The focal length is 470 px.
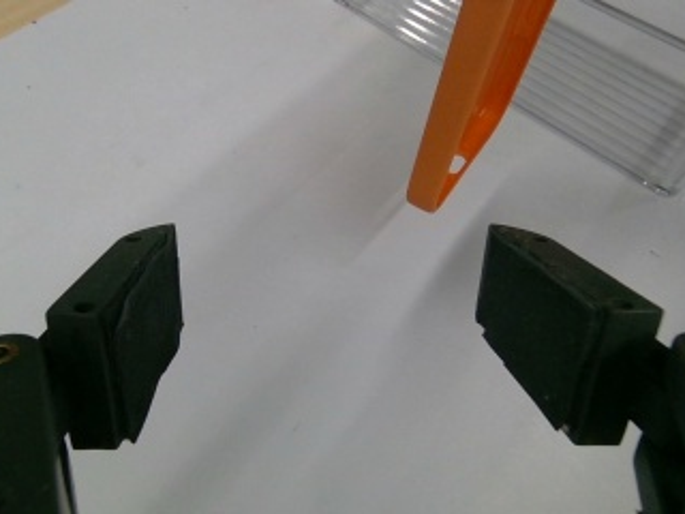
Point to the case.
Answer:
(474, 97)

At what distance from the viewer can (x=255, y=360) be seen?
0.674ft

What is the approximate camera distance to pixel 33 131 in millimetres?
249

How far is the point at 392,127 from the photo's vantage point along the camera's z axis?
27.8cm

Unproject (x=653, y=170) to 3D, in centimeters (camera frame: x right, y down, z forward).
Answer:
(17.6, -4.9, 28.0)

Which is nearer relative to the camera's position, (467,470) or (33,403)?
(33,403)

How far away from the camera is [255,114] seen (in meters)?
0.272

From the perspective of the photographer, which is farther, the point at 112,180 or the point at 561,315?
the point at 112,180

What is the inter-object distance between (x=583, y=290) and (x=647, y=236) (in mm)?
220

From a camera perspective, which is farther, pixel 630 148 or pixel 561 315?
pixel 630 148

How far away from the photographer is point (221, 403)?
0.640 feet

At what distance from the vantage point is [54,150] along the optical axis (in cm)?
24.5

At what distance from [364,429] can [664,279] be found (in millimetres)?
173

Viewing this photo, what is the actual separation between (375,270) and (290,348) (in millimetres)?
58

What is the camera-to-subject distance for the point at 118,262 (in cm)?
8.3

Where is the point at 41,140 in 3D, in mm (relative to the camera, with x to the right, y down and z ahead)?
(-170, -66, 247)

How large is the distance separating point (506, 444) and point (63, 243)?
0.226 metres

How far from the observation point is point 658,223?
265 mm
